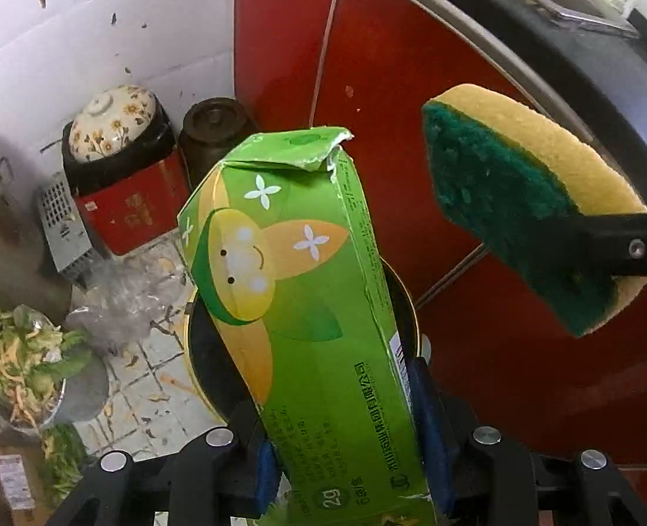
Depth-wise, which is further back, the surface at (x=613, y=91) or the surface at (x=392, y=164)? I think the surface at (x=392, y=164).
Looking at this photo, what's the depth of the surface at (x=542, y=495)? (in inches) About 2.1 inches.
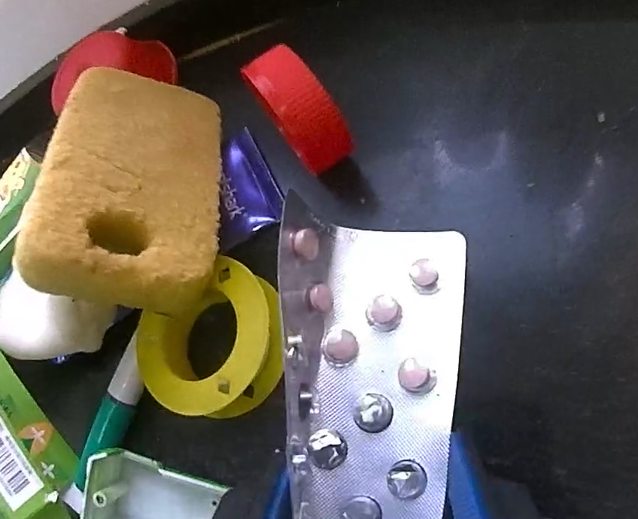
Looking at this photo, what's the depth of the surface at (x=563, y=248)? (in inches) About 5.5 inches.
